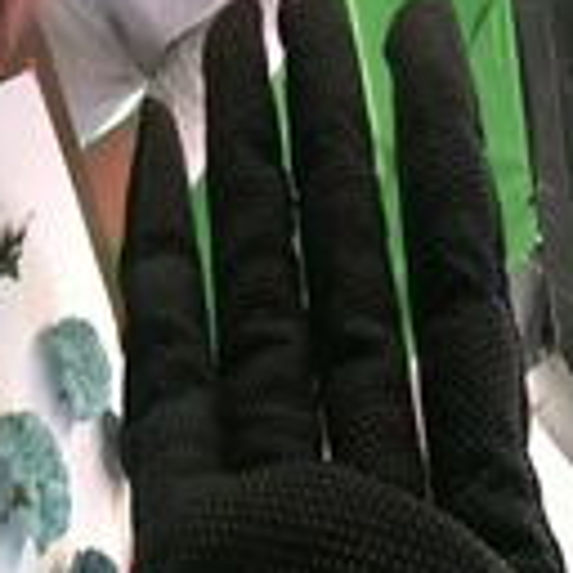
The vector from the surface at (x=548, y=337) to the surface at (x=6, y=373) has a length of 3.16 m.
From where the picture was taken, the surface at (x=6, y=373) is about 0.27 m away.
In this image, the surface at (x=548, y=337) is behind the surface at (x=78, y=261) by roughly 2.53 m.
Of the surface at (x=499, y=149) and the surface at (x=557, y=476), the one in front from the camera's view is the surface at (x=499, y=149).
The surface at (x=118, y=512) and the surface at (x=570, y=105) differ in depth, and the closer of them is the surface at (x=118, y=512).
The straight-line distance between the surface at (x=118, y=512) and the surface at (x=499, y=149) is 1.32 m.
